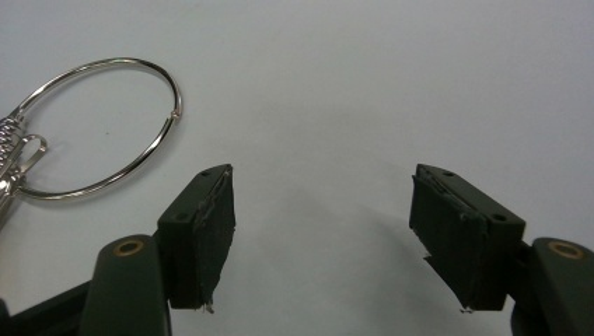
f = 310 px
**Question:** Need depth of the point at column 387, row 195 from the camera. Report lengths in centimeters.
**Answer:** 12 centimeters

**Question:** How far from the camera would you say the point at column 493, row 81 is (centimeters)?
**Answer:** 15 centimeters

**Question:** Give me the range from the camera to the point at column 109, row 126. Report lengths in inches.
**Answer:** 6 inches

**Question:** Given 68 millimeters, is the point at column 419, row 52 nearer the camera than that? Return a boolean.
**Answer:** false

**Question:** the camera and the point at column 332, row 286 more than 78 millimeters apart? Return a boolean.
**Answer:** true

